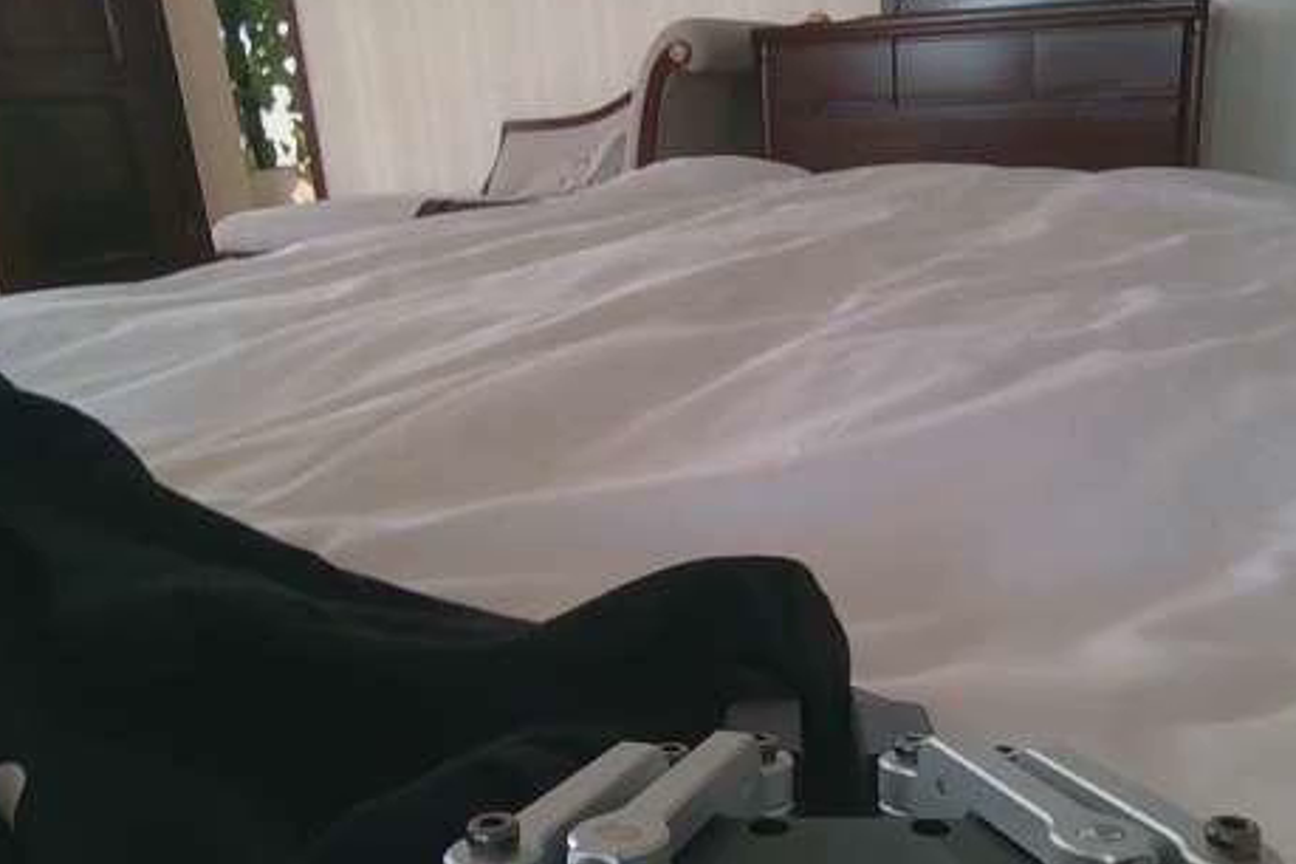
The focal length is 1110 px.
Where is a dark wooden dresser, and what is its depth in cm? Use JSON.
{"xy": [1085, 86], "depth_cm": 264.0}
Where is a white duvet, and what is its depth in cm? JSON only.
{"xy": [1274, 495], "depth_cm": 36.6}
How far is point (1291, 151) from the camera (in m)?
2.923
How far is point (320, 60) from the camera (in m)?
4.078
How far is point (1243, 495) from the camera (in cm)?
36.8
